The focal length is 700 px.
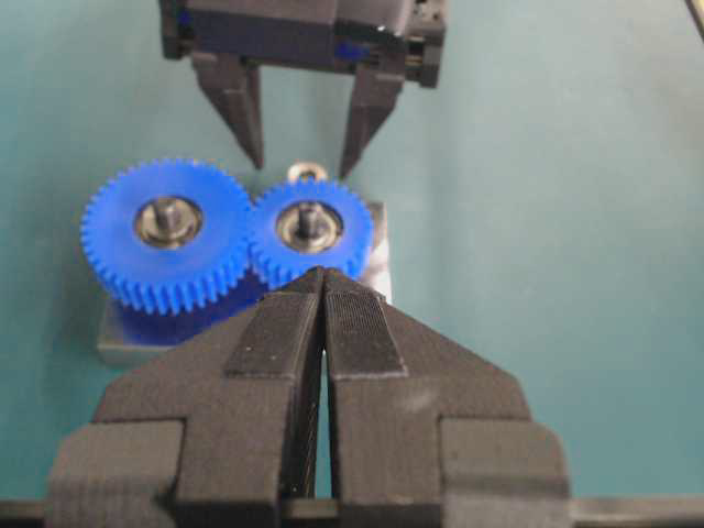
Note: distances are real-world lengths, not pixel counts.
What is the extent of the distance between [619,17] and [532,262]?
9.53 inches

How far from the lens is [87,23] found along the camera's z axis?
1.566 ft

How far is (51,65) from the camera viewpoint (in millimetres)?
452

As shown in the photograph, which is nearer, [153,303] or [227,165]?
[153,303]

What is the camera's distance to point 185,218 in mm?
309

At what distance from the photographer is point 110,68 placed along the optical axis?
45.2 cm

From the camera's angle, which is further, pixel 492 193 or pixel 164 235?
pixel 492 193

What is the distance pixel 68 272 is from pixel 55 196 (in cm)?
5.4

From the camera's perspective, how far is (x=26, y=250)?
368 mm

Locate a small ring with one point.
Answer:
[308,172]

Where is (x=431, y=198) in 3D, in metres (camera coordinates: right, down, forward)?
(0.053, -0.035, 0.399)

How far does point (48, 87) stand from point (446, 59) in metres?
0.258

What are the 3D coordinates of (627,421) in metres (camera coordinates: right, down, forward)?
(0.135, 0.076, 0.326)

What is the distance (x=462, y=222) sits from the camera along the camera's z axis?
390 mm

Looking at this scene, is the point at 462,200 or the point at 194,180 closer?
the point at 194,180

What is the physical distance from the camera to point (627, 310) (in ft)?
1.185

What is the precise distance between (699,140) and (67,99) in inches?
15.54

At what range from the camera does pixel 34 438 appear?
310mm
